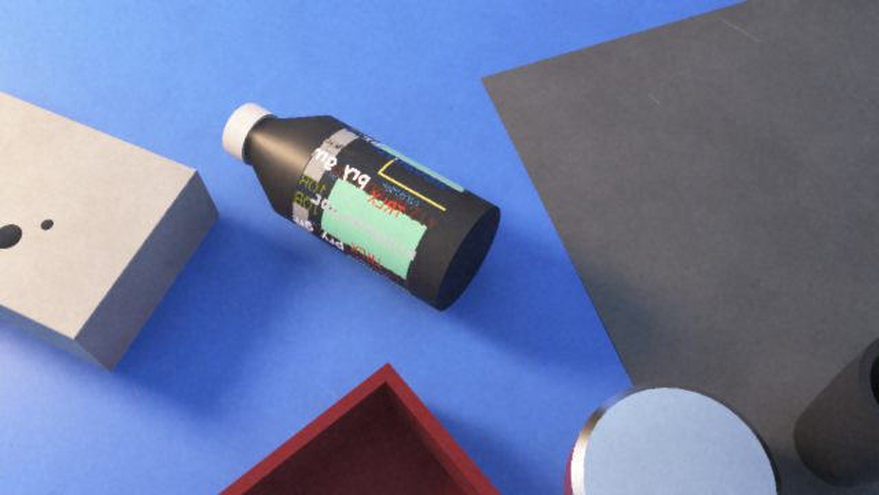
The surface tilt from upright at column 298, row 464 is 0 degrees.
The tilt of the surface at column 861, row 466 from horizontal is 86 degrees.
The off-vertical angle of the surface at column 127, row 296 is 0 degrees.
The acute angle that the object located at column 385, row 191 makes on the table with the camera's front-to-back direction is 55 degrees.
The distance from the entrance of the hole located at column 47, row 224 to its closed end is 0.2 inches.
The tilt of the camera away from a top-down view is 29 degrees.
